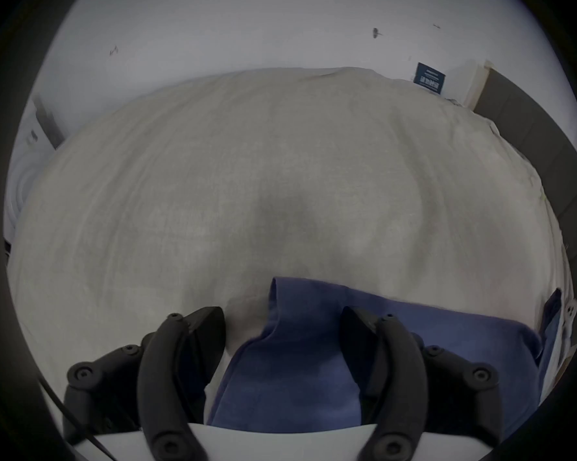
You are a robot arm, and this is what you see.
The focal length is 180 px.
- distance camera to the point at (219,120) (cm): 21.2
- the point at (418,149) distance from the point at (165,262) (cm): 30.0
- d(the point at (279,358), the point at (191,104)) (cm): 39.2
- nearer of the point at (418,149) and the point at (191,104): point at (418,149)
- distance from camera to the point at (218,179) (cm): 15.3
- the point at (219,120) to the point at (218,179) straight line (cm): 12.6
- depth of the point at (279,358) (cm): 9.4
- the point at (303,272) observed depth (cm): 11.4
